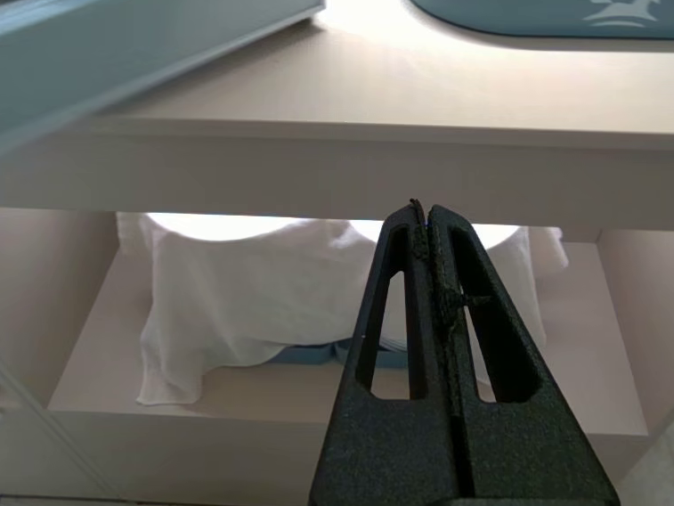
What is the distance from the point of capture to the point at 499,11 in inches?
17.81

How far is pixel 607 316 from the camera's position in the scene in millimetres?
867

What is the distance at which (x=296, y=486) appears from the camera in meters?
0.970

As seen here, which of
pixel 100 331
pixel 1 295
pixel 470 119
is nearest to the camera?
pixel 470 119

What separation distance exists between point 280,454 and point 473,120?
646mm

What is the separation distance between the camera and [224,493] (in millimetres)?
1032

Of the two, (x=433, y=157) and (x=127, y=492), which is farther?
(x=127, y=492)

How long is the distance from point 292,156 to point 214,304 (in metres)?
0.369

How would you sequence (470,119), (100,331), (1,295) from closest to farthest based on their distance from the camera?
1. (470,119)
2. (1,295)
3. (100,331)

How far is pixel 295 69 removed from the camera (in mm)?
438

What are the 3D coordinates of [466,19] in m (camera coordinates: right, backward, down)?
(0.106, -0.467, -0.190)

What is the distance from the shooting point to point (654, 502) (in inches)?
42.39

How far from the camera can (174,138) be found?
16.37 inches

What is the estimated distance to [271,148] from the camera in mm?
416

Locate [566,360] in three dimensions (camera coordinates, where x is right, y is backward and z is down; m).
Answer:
(0.336, -0.826, 0.156)

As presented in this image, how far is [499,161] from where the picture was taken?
1.338 feet

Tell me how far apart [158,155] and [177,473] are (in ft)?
2.308

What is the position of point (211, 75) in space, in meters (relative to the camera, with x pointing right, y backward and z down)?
(-0.091, -0.436, -0.130)

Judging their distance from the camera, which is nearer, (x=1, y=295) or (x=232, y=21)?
(x=232, y=21)

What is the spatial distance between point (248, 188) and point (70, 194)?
0.147m

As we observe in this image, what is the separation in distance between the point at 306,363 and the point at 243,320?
5.00 inches

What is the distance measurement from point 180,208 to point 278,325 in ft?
1.028

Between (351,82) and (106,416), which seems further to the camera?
(106,416)
